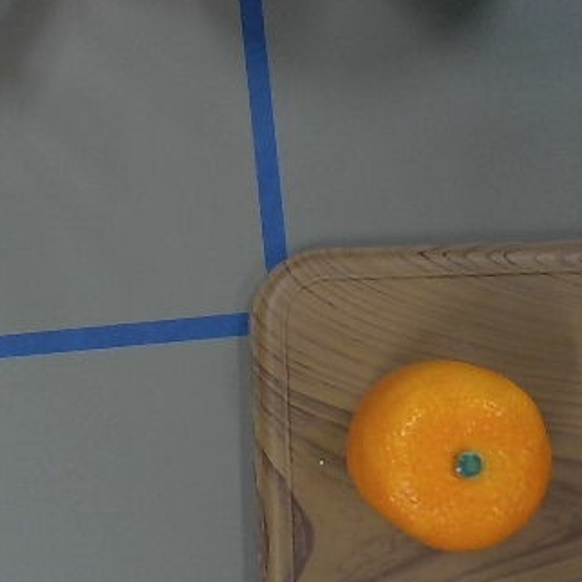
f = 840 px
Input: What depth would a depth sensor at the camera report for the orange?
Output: about 11.7 in
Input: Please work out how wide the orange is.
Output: about 2.7 in
